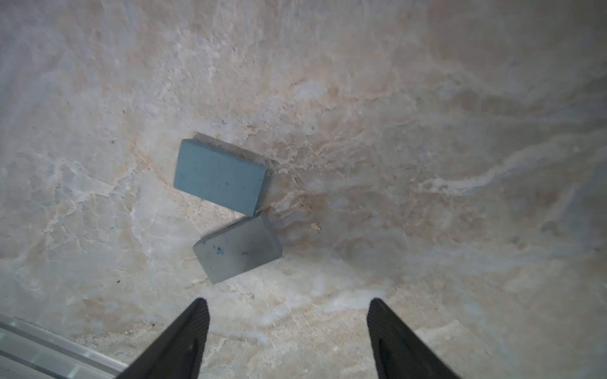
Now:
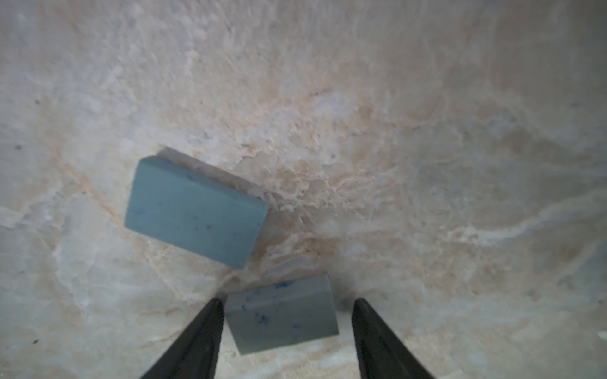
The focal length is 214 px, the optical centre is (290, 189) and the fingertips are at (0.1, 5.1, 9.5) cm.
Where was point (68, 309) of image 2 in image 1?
[138, 256]
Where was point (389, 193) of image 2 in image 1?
[361, 153]
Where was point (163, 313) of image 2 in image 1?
[200, 259]
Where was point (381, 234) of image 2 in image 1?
[360, 188]
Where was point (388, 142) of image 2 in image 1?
[354, 113]
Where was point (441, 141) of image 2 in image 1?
[398, 107]
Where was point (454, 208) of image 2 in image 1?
[420, 163]
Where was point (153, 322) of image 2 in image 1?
[193, 267]
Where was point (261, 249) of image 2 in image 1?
[266, 205]
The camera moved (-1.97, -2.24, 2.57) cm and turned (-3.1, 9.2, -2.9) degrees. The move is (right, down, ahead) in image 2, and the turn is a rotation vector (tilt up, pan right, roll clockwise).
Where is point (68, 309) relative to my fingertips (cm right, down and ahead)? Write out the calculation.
In image 1: (138, 256)
Lens distortion: small
Without the rotation = (138, 256) rotated by (3.1, -9.2, 2.9) degrees = (79, 242)
Parallax in y = 242 - 309 = -67 px
Pixels from centre = 242 - 189 = 53 px
Depth = (focal length * move down - pixels from centre * move ahead) / parallax = (214 * (-2.24) - 53 * 2.57) / (-67) = (-479.36 - 136.21) / (-67) = -615.57 / (-67) = 9.2 cm
Right of the camera ~ -9.6 cm
Down from the camera ~ 4.9 cm
Offset = (right, down, depth) - fingertips = (-9.6, 4.9, 9.2) - (0.1, 5.1, 9.5) = (-9.7, -0.2, -0.3) cm
Between the fingers? no
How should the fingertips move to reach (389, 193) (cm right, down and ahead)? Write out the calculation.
In image 1: (361, 153)
Lens distortion: small
Without the rotation = (361, 153) rotated by (3.1, -9.2, 2.9) degrees = (327, 145)
Parallax in x = 327 - 389 = -62 px
Pixels from centre = 327 - 290 = 37 px
Depth = (focal length * move right - pixels from centre * move ahead) / parallax = (214 * (-1.97) - 37 * 2.57) / (-62) = (-421.58 - 95.09) / (-62) = -516.67 / (-62) = 8.3 cm
Right of the camera = (x - centre x) * depth / focal length = (389 - 290) * 8.3 / 214 = 3.8 cm
Down from the camera = (y - centre y) * depth / focal length = (193 - 189) * 8.3 / 214 = 0.2 cm
Offset = (right, down, depth) - fingertips = (3.8, 0.2, 8.3) - (0.1, 5.1, 9.5) = (3.7, -4.9, -1.2) cm
Between the fingers? no
